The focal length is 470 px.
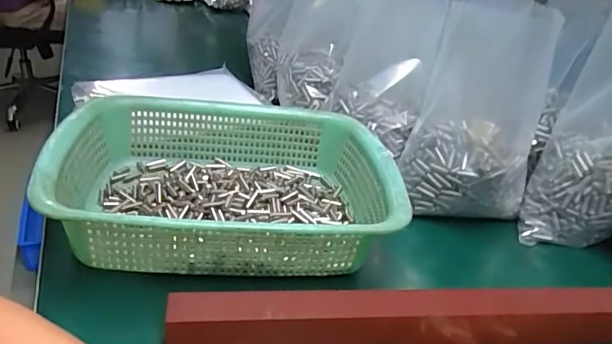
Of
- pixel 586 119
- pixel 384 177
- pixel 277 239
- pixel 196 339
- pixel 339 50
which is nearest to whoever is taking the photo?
pixel 196 339

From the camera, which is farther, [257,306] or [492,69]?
[492,69]

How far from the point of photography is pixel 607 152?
0.468m

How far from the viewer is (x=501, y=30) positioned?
20.01 inches

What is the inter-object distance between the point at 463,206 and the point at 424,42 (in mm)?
195

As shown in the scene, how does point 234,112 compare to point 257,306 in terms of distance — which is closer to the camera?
point 257,306

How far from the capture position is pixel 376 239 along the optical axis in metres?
0.539

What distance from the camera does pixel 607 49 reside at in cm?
46.9

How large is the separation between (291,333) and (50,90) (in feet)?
7.593

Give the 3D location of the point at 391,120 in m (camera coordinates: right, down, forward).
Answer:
(0.100, -0.060, 0.555)

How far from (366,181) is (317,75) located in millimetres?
241

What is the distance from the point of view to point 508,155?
19.15 inches

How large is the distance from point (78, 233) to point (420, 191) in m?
0.330

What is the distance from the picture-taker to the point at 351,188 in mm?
490

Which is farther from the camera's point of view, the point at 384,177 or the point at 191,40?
the point at 191,40

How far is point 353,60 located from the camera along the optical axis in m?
0.572

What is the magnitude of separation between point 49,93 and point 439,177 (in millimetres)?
2216

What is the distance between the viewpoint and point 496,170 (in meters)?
0.469

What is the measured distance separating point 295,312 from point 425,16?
37.0 centimetres

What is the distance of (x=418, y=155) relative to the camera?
0.503m

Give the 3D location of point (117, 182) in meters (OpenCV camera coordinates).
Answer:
(-0.190, 0.011, 0.468)

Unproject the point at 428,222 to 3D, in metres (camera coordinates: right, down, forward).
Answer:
(0.135, 0.055, 0.524)

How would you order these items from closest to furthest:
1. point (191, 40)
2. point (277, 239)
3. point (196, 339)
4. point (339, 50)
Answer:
point (196, 339)
point (277, 239)
point (339, 50)
point (191, 40)
